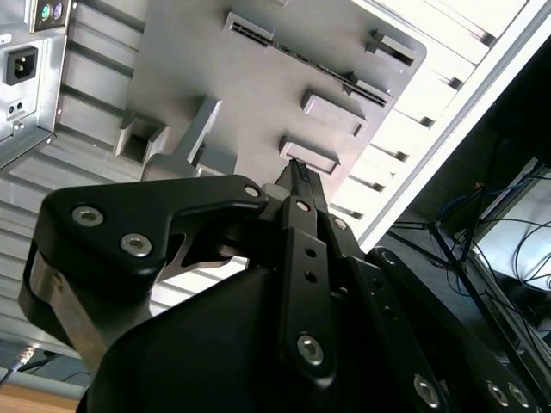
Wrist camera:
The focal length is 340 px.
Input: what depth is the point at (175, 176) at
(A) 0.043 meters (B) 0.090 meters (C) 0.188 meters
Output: C
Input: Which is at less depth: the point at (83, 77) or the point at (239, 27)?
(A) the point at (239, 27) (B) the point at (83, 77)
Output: A
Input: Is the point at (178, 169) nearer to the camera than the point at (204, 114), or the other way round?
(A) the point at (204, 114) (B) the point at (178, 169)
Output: B
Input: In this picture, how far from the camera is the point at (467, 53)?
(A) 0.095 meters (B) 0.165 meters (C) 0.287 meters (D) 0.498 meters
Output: C
